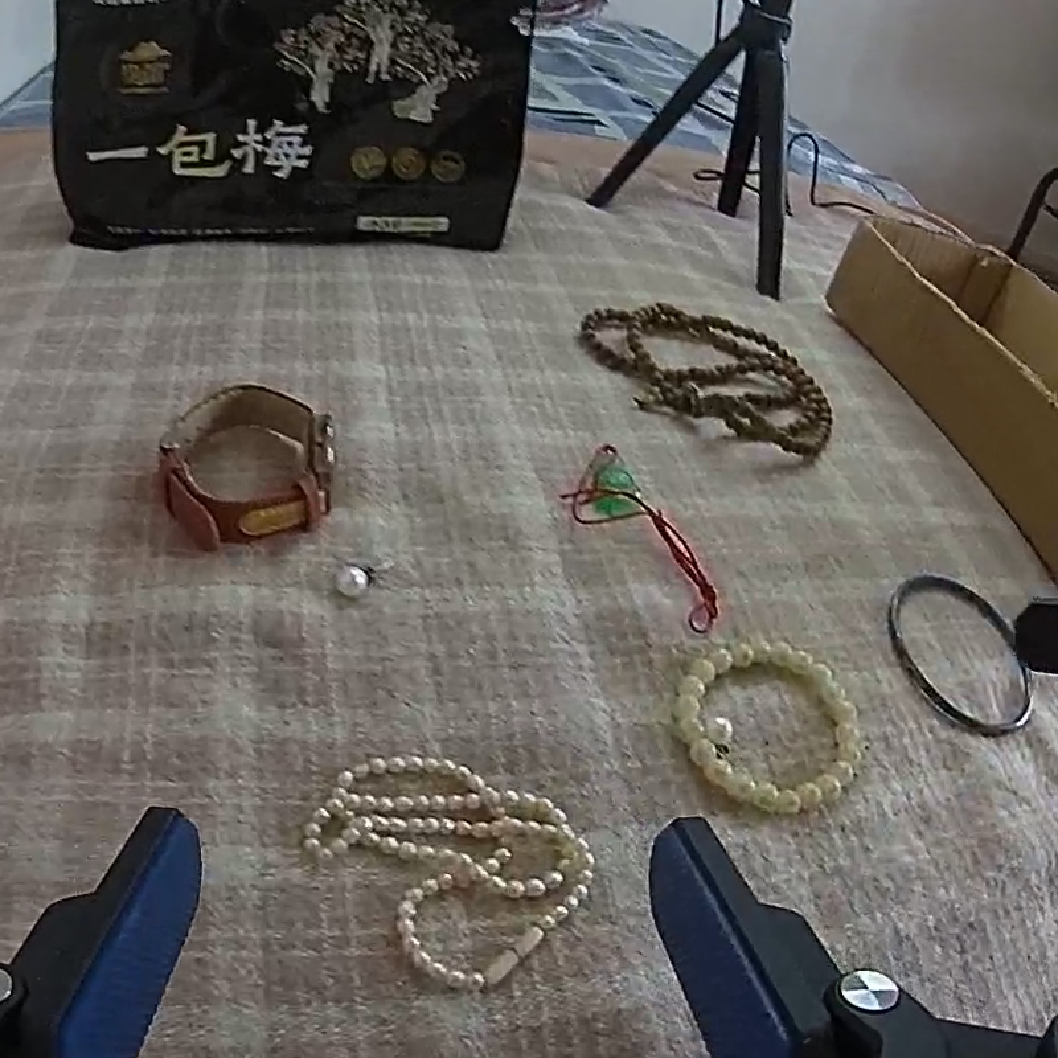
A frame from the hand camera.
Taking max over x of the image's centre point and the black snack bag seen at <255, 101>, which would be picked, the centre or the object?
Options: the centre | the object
the centre
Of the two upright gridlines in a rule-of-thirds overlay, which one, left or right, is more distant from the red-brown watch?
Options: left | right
right
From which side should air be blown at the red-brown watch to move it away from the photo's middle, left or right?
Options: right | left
right
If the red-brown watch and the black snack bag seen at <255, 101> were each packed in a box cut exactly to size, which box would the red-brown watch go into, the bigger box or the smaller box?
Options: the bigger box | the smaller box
the smaller box
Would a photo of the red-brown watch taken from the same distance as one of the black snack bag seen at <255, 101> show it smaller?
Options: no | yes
yes
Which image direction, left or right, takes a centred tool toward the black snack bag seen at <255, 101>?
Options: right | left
left
